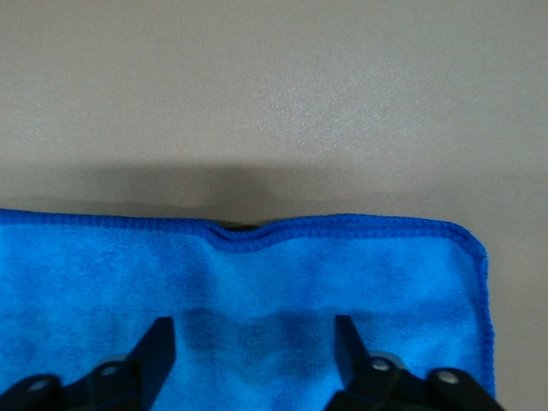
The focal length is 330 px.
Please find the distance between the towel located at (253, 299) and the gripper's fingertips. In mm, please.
21 millimetres
